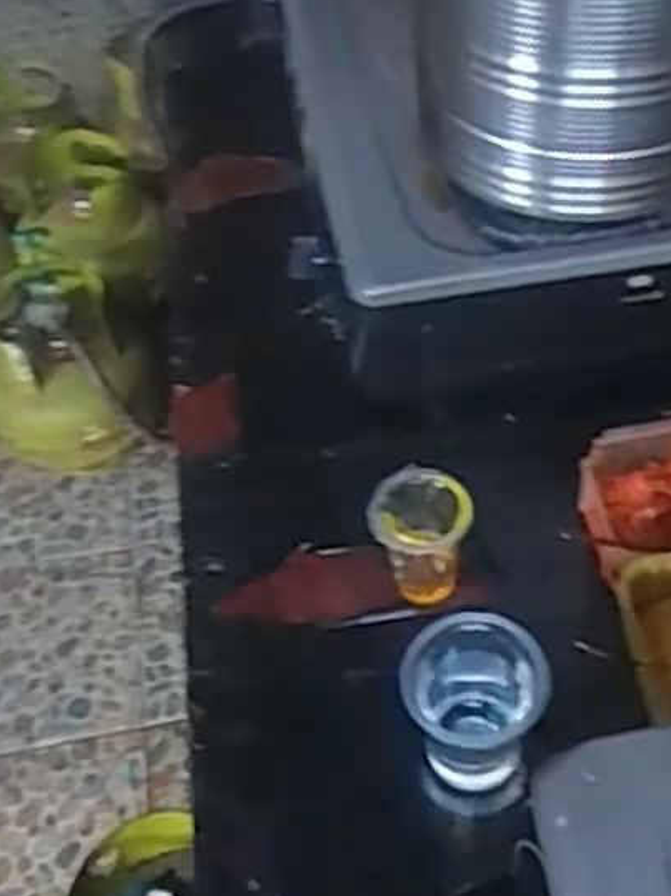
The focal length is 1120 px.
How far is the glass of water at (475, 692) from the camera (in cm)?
74.8
